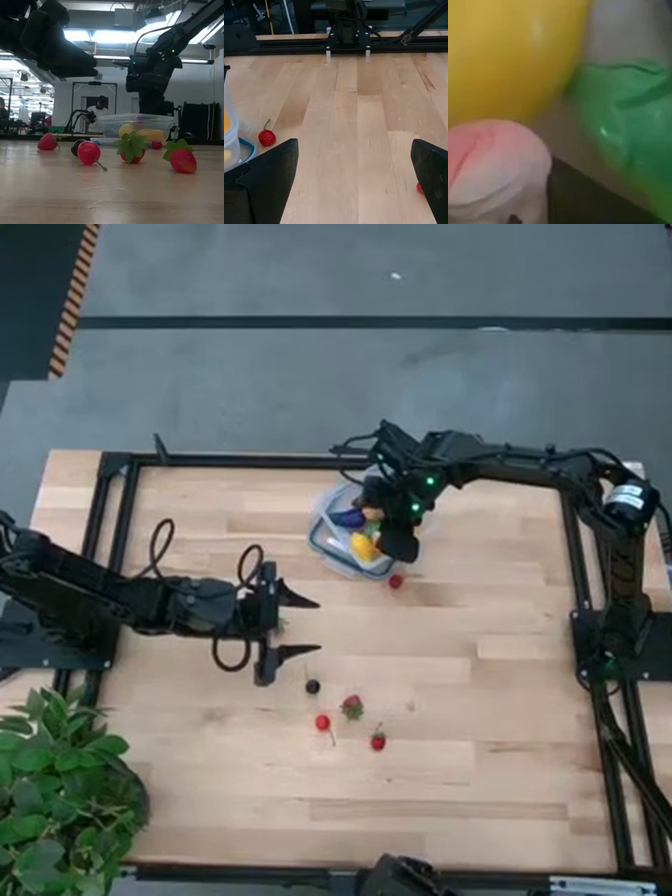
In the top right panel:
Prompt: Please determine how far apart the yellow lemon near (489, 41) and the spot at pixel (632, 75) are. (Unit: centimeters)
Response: 3.4 centimeters

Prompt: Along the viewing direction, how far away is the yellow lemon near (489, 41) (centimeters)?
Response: 11.6 centimeters

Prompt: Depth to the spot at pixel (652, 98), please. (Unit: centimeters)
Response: 12.3 centimeters

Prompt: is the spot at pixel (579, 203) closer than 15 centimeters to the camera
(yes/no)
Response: yes

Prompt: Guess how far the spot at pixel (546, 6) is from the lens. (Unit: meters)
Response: 0.120 meters

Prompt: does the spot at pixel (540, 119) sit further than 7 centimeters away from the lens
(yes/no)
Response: yes

